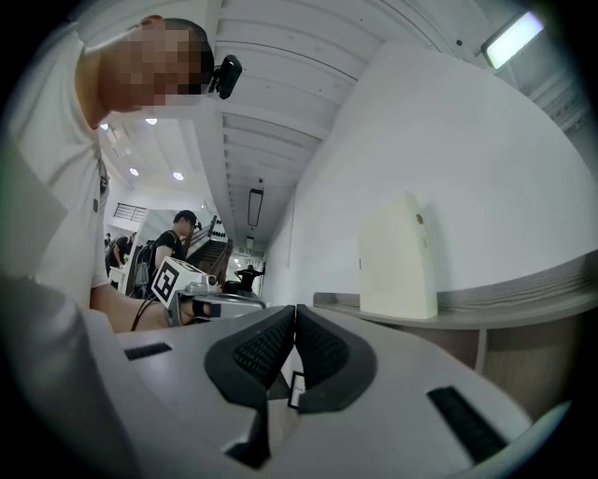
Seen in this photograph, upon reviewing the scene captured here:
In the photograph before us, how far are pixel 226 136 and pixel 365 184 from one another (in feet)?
5.663

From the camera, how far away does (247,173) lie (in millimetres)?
2002

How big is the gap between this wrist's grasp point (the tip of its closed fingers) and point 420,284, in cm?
31.7

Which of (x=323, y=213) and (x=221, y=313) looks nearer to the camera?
(x=221, y=313)

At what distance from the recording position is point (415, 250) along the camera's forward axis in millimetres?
280

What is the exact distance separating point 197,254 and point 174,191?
3.348 meters

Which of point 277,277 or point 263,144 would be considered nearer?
point 263,144

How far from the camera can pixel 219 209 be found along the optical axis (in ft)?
8.550

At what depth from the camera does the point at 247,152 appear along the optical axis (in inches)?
65.04

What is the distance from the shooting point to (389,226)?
1.220 feet

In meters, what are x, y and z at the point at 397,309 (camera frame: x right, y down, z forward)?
(0.248, 0.182, 0.289)

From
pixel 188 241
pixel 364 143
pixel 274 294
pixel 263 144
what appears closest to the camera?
pixel 364 143

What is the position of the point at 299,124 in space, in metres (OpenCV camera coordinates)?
(0.007, -1.037, 1.107)

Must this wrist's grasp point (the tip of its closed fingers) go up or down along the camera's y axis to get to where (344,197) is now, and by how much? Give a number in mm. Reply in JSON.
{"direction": "up", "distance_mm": 286}

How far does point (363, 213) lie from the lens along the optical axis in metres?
0.625

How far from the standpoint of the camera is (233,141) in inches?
58.12

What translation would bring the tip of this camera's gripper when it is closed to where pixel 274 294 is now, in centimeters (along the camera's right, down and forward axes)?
(-40.0, 90.1, 212.3)

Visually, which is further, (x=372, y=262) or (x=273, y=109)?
(x=273, y=109)

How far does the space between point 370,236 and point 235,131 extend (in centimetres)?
181.8

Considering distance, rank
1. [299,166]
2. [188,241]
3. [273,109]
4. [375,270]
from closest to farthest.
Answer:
1. [375,270]
2. [273,109]
3. [299,166]
4. [188,241]

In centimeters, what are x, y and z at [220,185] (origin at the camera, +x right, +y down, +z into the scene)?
(-128.9, -84.8, 209.4)

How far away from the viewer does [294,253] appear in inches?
61.78

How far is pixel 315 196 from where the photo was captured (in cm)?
128.6

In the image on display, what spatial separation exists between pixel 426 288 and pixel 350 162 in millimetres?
799

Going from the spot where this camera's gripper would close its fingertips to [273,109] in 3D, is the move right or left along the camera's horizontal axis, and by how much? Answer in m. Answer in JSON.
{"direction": "left", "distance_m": 0.225}

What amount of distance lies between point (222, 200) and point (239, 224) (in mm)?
1274

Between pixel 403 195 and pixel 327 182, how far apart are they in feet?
2.659
